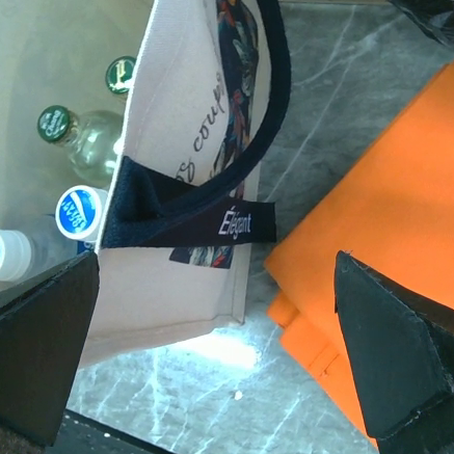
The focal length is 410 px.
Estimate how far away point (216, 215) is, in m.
0.263
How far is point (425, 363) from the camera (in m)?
0.075
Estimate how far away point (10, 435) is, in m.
0.092
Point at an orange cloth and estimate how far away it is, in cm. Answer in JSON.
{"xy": [443, 206], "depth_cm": 31.8}
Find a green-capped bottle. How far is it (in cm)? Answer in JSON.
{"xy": [119, 73], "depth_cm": 24.8}
